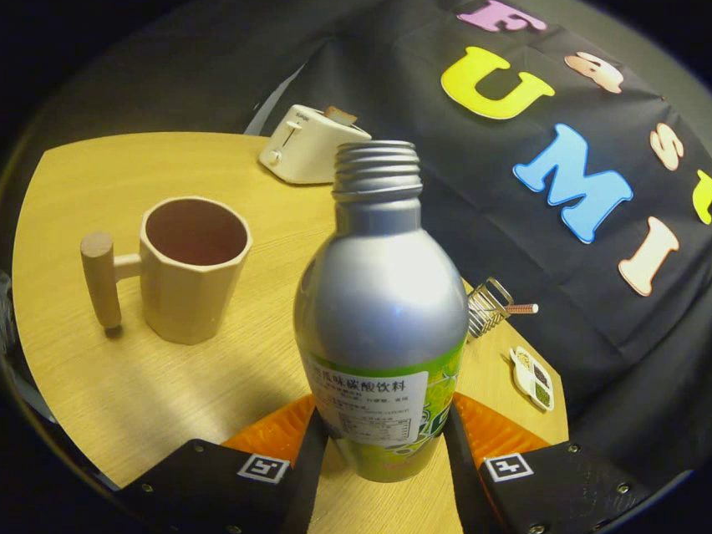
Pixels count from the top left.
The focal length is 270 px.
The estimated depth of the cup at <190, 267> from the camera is 15 cm.
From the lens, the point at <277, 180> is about 57 cm away.
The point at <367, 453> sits 10 cm from the camera.
